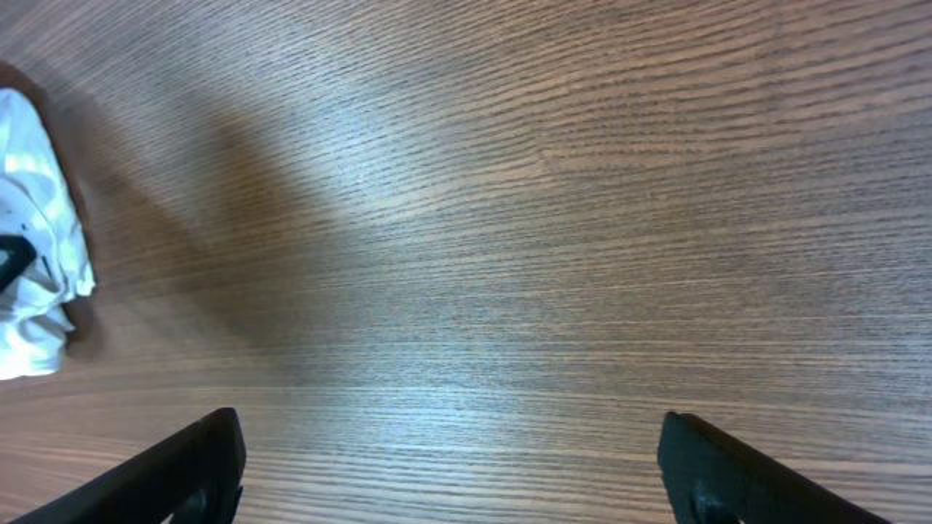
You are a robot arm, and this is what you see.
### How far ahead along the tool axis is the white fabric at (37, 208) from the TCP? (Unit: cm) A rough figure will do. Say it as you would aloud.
twenty-one centimetres

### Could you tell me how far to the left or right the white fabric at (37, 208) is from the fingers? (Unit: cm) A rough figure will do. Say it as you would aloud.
left twenty-seven centimetres

